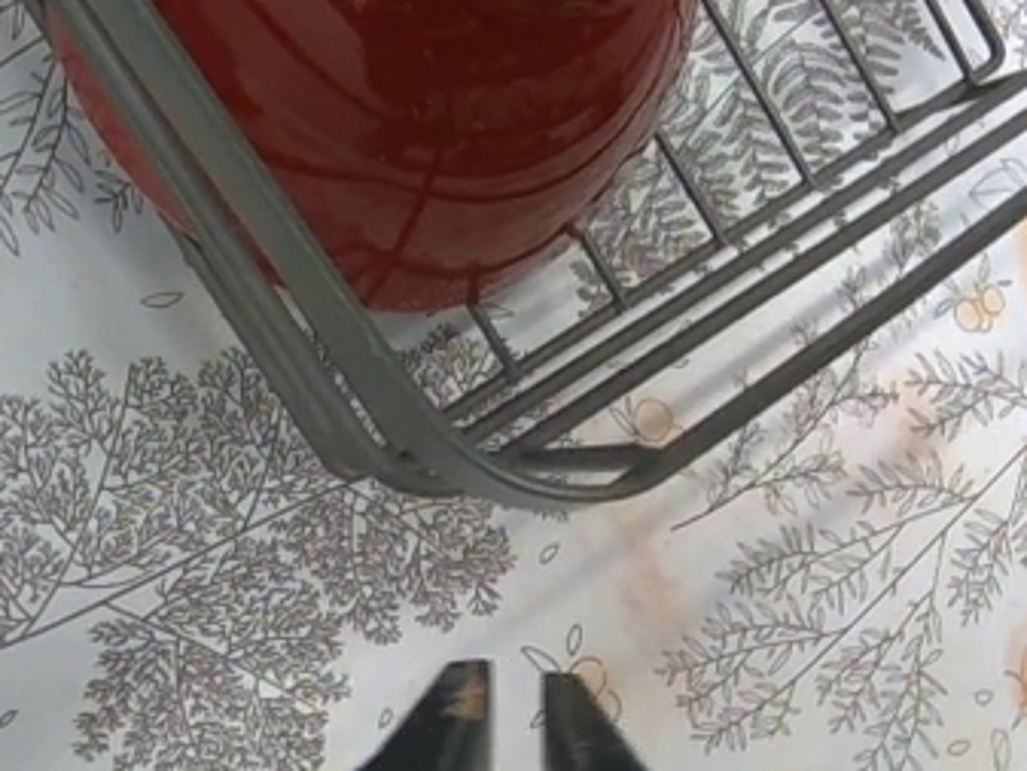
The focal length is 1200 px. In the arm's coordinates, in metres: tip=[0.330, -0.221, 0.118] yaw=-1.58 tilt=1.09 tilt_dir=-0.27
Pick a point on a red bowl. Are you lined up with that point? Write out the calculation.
Red bowl: at (437, 4)
Going straight down, the gripper lands at: (306, 708)
Gap right in the picture: about -0.009 m (as if seen from straight overhead; perspective puts the point's pixel right of the landing spot)
Gap up in the picture: about 0.095 m
Picture right, in the arm's axes = (cos(yaw), sin(yaw)) = (cos(-1.58), sin(-1.58)) = (-0.009, -1.000)
Picture up, in the arm's axes = (-sin(yaw), cos(yaw)) = (1.000, -0.009)
Move = gap right * picture right + gap up * picture up = -0.009 * (-0.009, -1.000) + 0.095 * (1.000, -0.009) = (0.095, 0.008) m
Target = tip + move = (0.330, -0.221) + (0.095, 0.008) = (0.425, -0.213) m
Distance to move = sqrt(0.095^2 + 0.008^2) = 0.095 m
Lined up (within 0.02 m)? 0.095 >= 0.02, so no
